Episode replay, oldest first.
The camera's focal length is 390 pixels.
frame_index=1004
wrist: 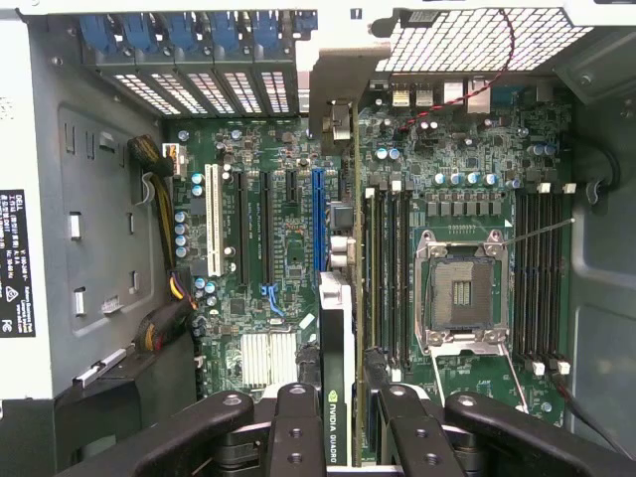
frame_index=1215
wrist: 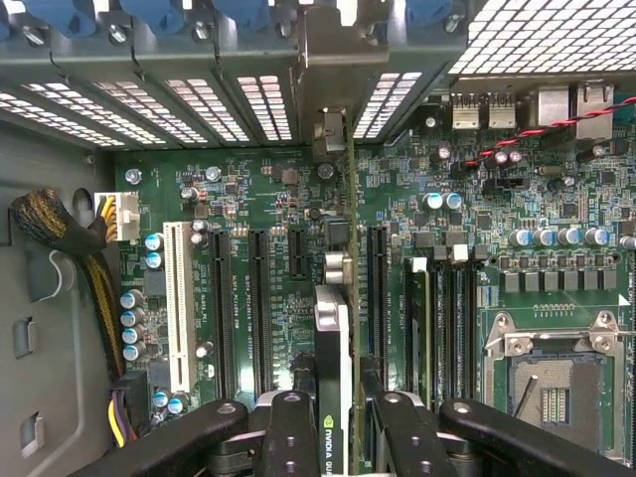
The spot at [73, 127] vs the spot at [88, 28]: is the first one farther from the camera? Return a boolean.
True

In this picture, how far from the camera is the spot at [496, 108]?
189 millimetres.

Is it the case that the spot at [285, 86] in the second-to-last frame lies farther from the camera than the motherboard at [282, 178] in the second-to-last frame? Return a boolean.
False

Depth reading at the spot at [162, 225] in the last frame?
206 millimetres.

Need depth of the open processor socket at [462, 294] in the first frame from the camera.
319 millimetres.

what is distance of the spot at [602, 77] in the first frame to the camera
236 millimetres.

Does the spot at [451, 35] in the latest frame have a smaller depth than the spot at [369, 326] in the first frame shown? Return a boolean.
True

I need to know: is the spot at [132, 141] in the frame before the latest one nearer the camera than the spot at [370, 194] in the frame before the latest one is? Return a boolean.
True

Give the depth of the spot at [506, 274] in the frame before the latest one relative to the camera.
319 millimetres.

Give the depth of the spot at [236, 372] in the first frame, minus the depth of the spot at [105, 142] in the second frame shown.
136 millimetres.

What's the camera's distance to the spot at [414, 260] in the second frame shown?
189 millimetres.

